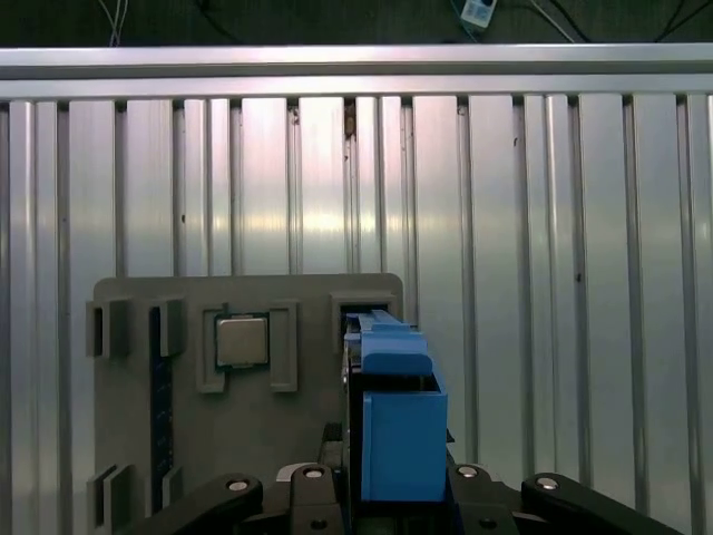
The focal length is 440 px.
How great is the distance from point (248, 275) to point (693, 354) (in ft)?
1.047

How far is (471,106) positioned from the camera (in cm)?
31.3

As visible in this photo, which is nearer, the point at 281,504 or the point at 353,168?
the point at 281,504

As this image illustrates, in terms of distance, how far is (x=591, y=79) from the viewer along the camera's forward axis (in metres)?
0.314

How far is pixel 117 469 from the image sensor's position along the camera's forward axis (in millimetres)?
286

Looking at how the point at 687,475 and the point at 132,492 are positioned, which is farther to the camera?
the point at 687,475

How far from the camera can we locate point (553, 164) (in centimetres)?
31.4

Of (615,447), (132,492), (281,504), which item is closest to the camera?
(281,504)

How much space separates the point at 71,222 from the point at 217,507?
27.9 centimetres

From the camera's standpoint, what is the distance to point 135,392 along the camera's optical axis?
29.3 centimetres

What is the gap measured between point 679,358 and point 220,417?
0.323m

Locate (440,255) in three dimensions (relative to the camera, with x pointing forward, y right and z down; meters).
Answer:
(0.309, 0.061, -0.012)

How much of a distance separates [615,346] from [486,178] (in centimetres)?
15.0

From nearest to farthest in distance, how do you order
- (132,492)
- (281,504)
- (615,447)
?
(281,504), (132,492), (615,447)

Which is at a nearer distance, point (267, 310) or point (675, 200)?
point (267, 310)

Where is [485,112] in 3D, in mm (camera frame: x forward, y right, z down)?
(313, 93, -114)

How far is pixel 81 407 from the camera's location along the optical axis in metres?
0.299

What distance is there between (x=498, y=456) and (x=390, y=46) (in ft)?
0.976

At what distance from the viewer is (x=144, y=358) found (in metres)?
0.268

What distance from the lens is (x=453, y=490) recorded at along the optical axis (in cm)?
10.2

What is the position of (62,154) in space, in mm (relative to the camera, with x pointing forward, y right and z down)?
(307, -204, -83)

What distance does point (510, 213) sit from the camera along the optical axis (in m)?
0.312

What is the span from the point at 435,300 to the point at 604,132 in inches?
6.80
